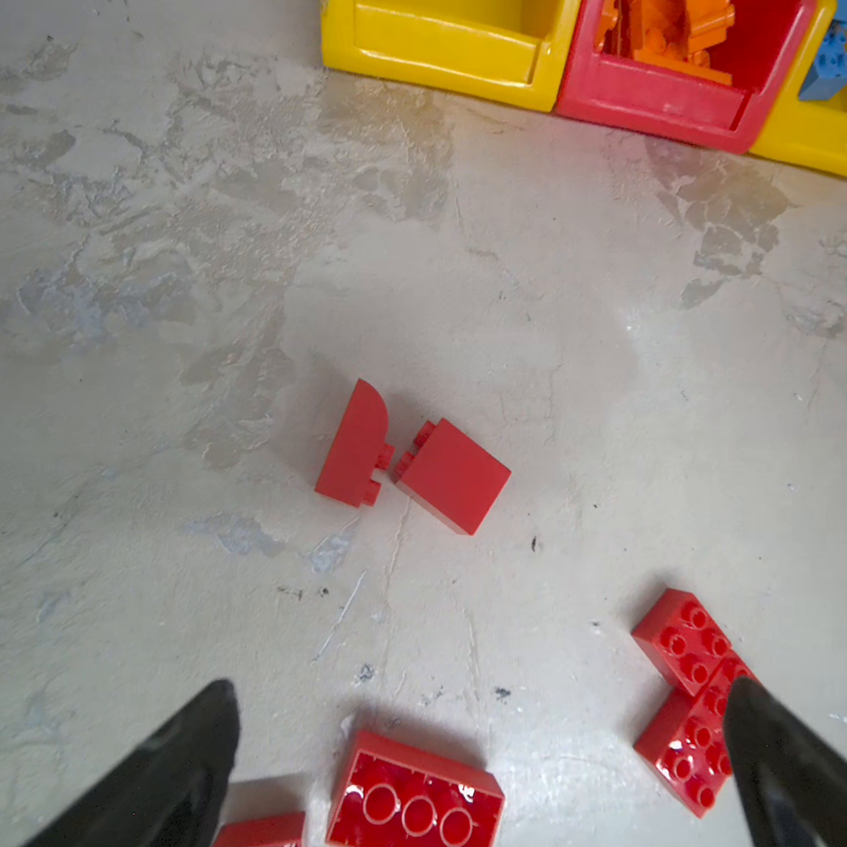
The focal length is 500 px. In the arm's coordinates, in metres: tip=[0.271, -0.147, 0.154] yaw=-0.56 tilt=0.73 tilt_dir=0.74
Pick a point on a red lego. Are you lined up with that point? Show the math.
Red lego: at (362, 451)
Going straight down, the gripper lands at: (402, 609)
Offset right in the picture: about -0.021 m
Offset up in the picture: about 0.062 m
Picture right, in the arm's axes = (cos(yaw), sin(yaw)) = (cos(-0.56), sin(-0.56)) = (0.847, -0.531)
Picture up, in the arm's axes = (-sin(yaw), cos(yaw)) = (0.531, 0.847)
Move = offset right * picture right + offset up * picture up = -0.021 * (0.847, -0.531) + 0.062 * (0.531, 0.847) = (0.015, 0.064) m
New position = tip + move = (0.271, -0.147) + (0.015, 0.064) = (0.286, -0.083) m
Distance to move = sqrt(0.015^2 + 0.064^2) = 0.066 m
Lined up (within 0.02 m)? 0.066 >= 0.02, so no
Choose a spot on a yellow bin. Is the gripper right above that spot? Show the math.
Yellow bin: at (480, 41)
Going straight down, the gripper lands at: (402, 609)
Offset right in the picture: about 0.026 m
Offset up in the picture: about 0.251 m
Picture right, in the arm's axes = (cos(yaw), sin(yaw)) = (cos(-0.56), sin(-0.56)) = (0.847, -0.531)
Picture up, in the arm's axes = (-sin(yaw), cos(yaw)) = (0.531, 0.847)
Move = offset right * picture right + offset up * picture up = 0.026 * (0.847, -0.531) + 0.251 * (0.531, 0.847) = (0.155, 0.199) m
New position = tip + move = (0.271, -0.147) + (0.155, 0.199) = (0.426, 0.052) m
Distance to move = sqrt(0.155^2 + 0.199^2) = 0.252 m
Lined up (within 0.02 m)? 0.252 >= 0.02, so no
